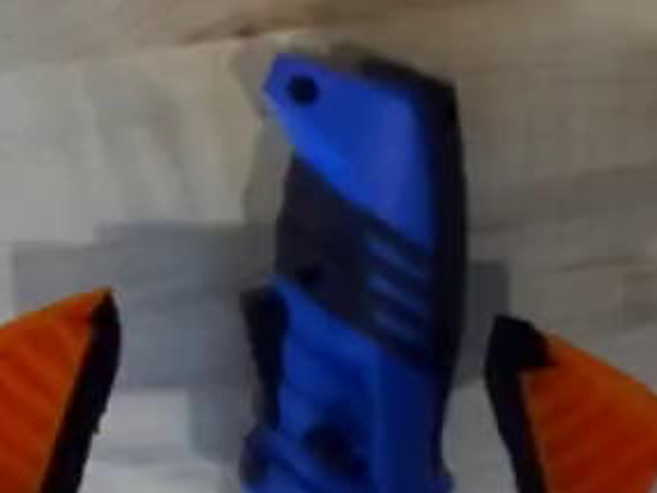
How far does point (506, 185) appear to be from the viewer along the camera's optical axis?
0.740ft

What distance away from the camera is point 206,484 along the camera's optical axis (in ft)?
0.797

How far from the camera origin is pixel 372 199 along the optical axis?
0.185 metres

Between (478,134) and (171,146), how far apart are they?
7.9 cm

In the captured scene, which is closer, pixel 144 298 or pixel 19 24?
pixel 19 24

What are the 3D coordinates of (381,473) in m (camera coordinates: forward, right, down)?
(0.200, 0.013, 0.054)

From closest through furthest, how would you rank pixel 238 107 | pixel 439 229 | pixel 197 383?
pixel 439 229 → pixel 238 107 → pixel 197 383

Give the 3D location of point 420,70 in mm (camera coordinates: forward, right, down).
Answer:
(215, 23, -44)

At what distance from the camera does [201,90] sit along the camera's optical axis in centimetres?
21.1

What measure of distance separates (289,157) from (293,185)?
25mm

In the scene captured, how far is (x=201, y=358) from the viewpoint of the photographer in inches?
9.11

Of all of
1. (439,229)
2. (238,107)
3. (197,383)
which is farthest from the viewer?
(197,383)

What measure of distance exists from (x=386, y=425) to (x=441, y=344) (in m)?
0.023

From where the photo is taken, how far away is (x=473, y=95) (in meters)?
0.218

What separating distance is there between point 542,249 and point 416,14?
0.071 meters

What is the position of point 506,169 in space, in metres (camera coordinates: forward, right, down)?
(0.224, 0.046, -0.020)

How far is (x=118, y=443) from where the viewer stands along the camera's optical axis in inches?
9.31

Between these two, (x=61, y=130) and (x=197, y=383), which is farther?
(x=197, y=383)

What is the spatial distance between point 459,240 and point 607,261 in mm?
58

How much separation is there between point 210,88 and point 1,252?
70mm

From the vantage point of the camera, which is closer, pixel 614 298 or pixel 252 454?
pixel 252 454

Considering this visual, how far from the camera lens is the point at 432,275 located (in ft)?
0.635

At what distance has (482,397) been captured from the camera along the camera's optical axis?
0.243m
